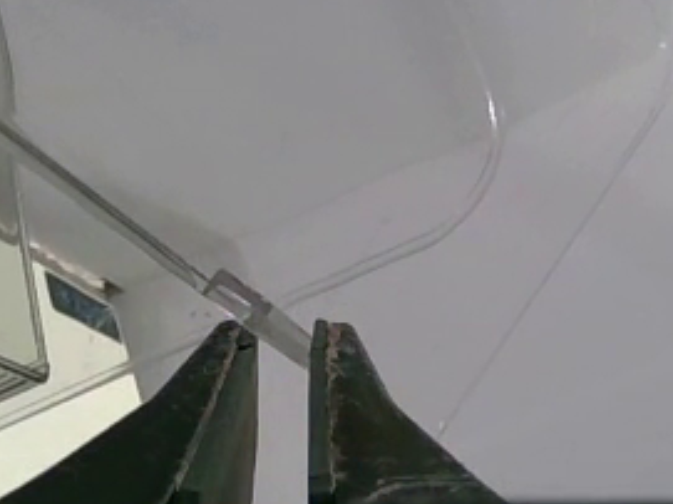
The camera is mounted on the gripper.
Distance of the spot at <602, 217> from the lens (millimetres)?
789 mm
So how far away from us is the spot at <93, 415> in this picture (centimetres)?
70.5 cm
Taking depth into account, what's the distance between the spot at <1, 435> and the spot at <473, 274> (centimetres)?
39.8 cm
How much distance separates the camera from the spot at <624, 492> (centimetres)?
72.1 cm
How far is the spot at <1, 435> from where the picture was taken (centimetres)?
57.6 cm
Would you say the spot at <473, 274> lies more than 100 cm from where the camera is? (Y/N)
N
